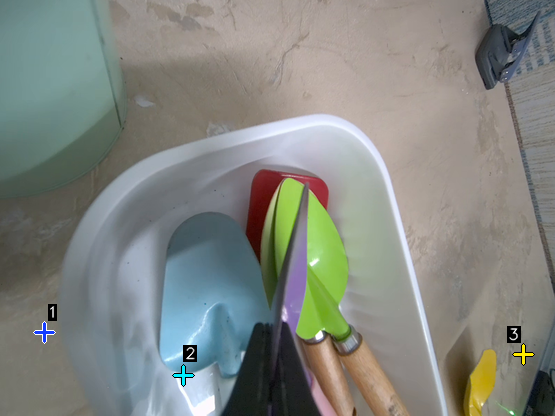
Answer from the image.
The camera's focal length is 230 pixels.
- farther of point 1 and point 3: Point 3.
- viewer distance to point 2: 141 millimeters.
